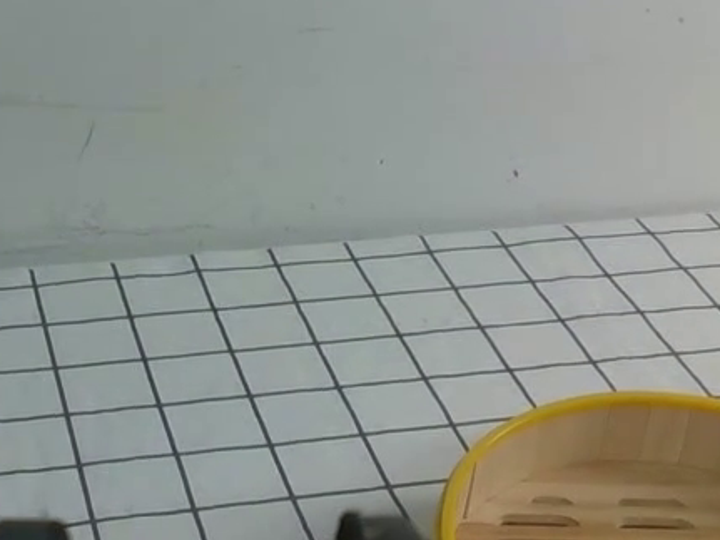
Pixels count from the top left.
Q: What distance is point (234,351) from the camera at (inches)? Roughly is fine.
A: Roughly 31 in.
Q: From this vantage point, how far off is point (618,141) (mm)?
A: Roughly 928 mm.
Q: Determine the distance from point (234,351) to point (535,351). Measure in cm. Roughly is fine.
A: Roughly 16 cm.
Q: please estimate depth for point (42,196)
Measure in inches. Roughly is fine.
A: Roughly 32 in.
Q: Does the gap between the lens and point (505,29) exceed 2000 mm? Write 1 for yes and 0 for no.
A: 0
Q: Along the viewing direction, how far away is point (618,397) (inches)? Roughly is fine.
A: Roughly 27 in.
